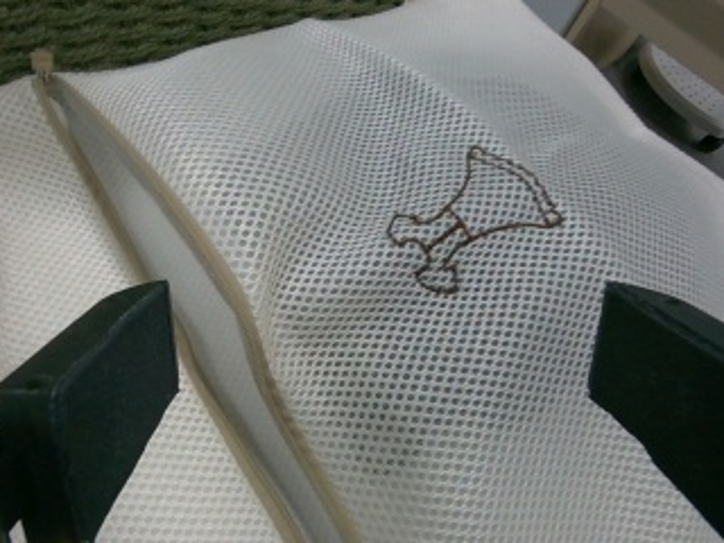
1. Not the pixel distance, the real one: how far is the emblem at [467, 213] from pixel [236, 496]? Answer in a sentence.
The segment joining the emblem at [467, 213] and pixel [236, 496] has a length of 14.8cm.
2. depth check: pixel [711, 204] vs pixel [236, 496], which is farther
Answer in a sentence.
Between pixel [711, 204] and pixel [236, 496], the one lying at greater depth is pixel [711, 204].
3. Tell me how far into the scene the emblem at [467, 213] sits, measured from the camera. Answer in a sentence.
The distance between the lens and the emblem at [467, 213] is 20.6cm.
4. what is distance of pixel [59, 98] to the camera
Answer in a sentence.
The camera's distance to pixel [59, 98] comes out to 24.2cm.
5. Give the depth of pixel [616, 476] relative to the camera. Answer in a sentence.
Pixel [616, 476] has a depth from the camera of 19.0cm.
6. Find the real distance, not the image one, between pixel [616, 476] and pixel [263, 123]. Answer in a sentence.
The distance of pixel [616, 476] from pixel [263, 123] is about 20.3cm.
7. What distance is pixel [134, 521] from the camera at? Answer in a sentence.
Relative to the camera, pixel [134, 521] sits at a depth of 18.1cm.
